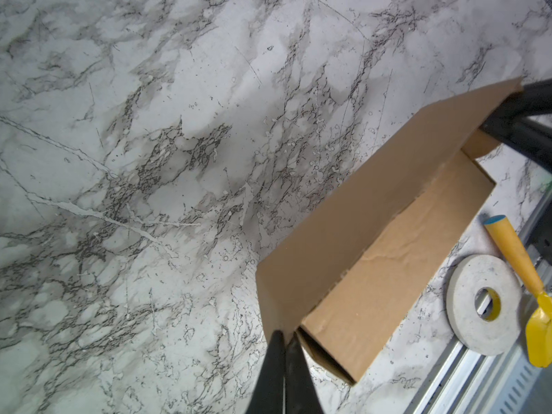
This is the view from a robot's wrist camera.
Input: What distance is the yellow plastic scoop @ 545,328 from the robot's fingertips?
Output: 16.2 inches
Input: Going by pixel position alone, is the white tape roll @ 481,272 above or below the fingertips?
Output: above
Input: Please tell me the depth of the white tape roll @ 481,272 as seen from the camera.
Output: 12.2 inches
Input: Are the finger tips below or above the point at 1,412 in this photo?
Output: above
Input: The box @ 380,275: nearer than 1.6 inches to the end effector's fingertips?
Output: no
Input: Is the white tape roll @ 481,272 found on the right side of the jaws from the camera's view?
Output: yes
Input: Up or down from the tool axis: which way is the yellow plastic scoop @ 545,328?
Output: down
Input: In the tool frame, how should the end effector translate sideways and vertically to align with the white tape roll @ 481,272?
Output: right by 10.6 inches, down by 4.6 inches
